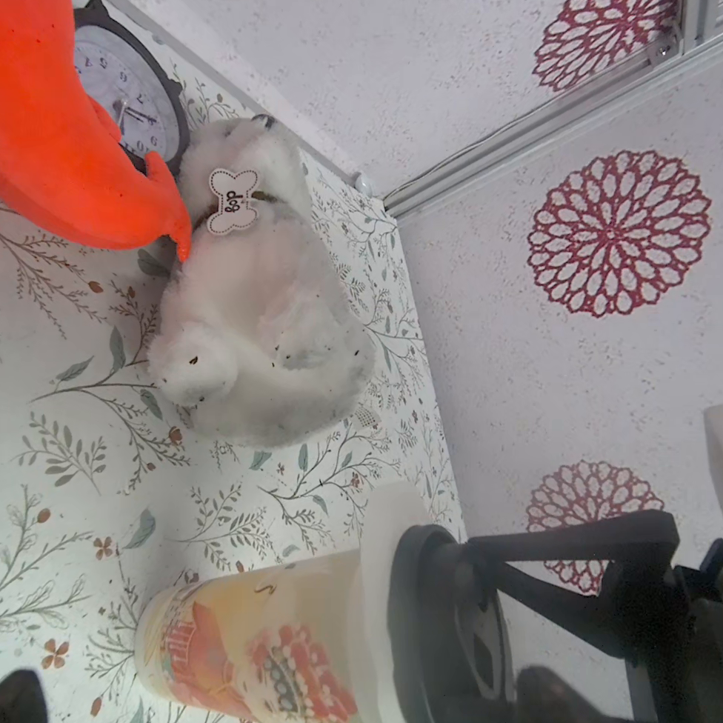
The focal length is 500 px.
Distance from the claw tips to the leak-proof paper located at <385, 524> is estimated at 11.9 cm.
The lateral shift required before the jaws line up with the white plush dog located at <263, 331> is 1.7 cm left.
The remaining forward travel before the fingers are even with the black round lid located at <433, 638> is 6.8 cm.
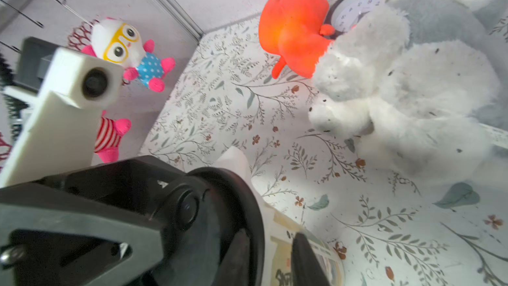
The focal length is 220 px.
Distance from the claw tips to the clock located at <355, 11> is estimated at 36.3 cm.
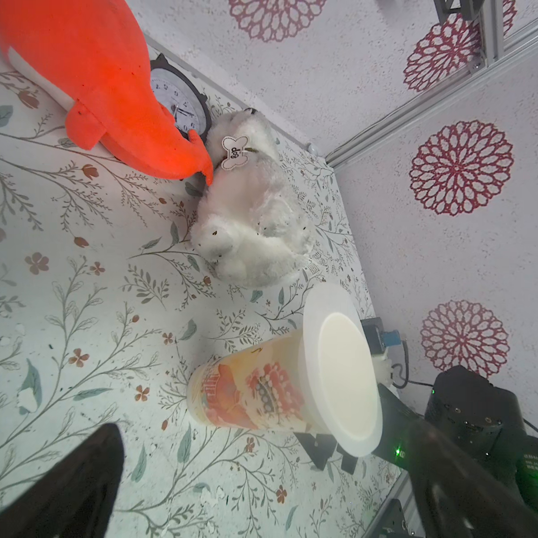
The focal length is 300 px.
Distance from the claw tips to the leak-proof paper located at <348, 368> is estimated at 15.4 cm.
